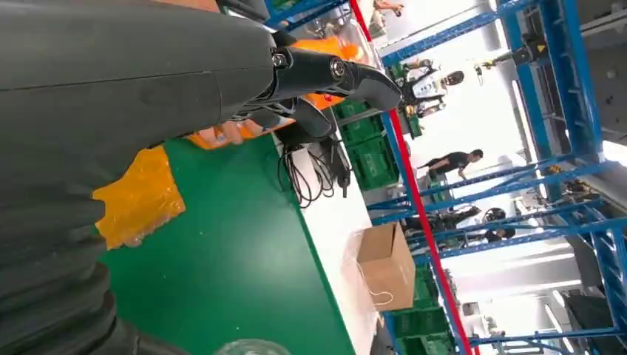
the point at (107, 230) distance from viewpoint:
342mm
